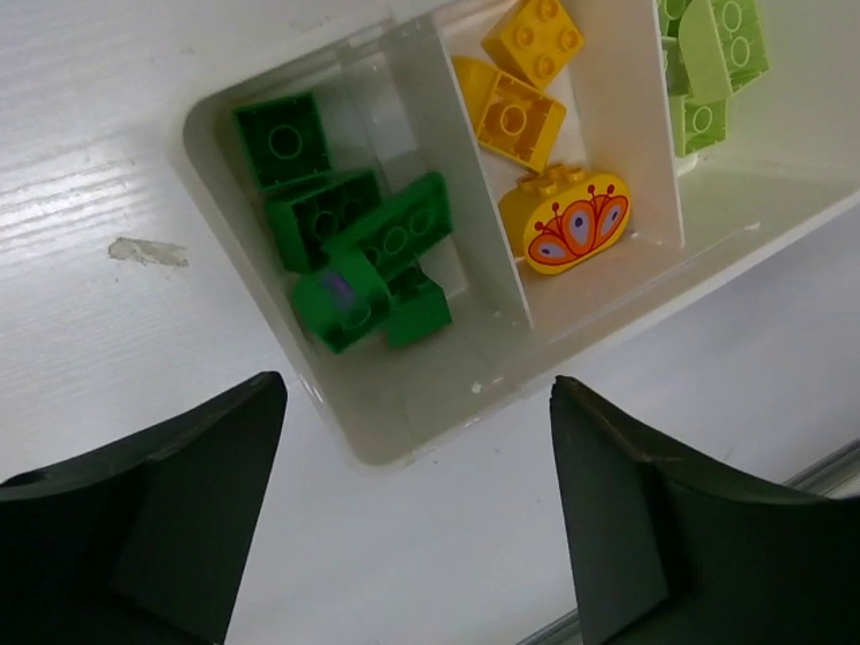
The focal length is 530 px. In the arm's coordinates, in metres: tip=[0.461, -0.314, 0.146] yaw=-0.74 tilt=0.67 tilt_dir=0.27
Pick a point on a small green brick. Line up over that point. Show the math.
Small green brick: pixel (282, 133)
Going straight down, the gripper lands at: (349, 319)
Gap right in the picture: about -0.015 m
Gap up in the picture: about 0.069 m
Picture right, in the arm's axes = (cos(yaw), sin(yaw)) = (cos(-0.74), sin(-0.74)) = (0.738, -0.674)
Picture up, in the arm's axes = (-sin(yaw), cos(yaw)) = (0.674, 0.738)
Move = gap right * picture right + gap up * picture up = -0.015 * (0.738, -0.674) + 0.069 * (0.674, 0.738) = (0.035, 0.061) m
Goal = tip + move = (0.461, -0.314) + (0.035, 0.061) = (0.496, -0.253) m
Distance to move = sqrt(0.035^2 + 0.061^2) = 0.070 m
Lined up to begin with (within 0.02 m)? 0.070 >= 0.02, so no
